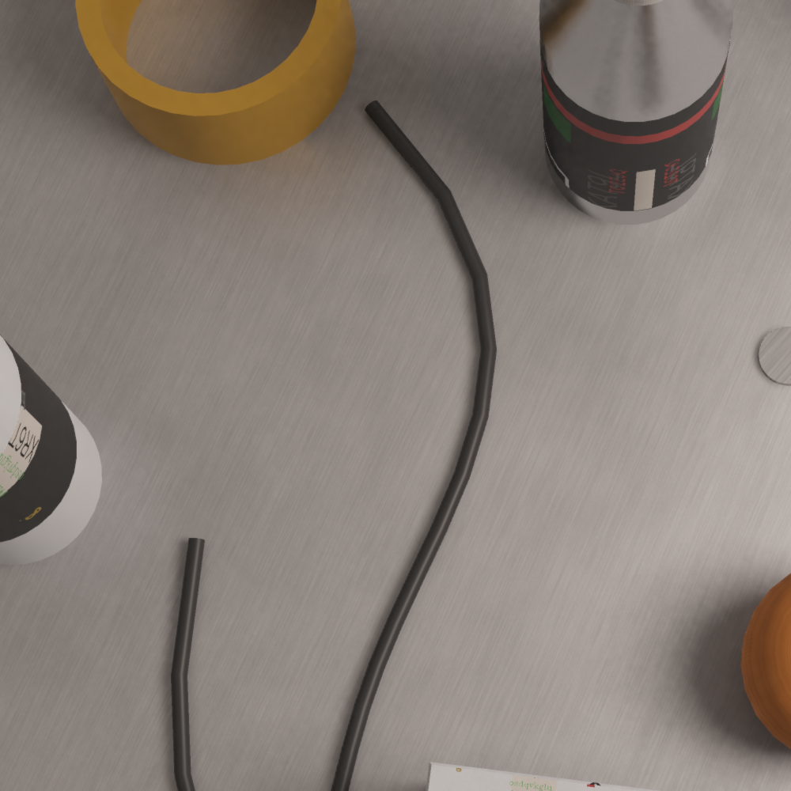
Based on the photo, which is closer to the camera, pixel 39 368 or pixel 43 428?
pixel 43 428

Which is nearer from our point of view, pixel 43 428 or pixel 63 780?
pixel 43 428

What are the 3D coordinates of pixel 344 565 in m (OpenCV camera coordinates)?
(-0.017, 0.058, 0.755)

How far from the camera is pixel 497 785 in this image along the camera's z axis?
65.6 centimetres

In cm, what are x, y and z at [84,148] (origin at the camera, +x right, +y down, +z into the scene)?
(-11.2, -8.9, 80.1)

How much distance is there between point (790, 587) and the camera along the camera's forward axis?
695 millimetres

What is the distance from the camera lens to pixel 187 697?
0.745 m

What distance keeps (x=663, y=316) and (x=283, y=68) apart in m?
0.156

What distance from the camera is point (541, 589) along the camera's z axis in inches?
29.45

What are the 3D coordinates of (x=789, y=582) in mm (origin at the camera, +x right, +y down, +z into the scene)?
(124, 59, 699)

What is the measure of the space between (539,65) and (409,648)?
214 mm

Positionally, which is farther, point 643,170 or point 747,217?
point 747,217

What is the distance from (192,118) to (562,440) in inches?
6.58

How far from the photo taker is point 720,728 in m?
0.732

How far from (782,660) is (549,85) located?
19.3cm

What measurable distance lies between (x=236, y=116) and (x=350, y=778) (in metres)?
0.226

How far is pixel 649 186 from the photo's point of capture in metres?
0.739

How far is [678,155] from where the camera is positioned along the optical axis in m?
0.720

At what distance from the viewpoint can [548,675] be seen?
74.1 centimetres

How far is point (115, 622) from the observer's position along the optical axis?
0.757 metres

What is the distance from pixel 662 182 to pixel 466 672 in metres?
0.177
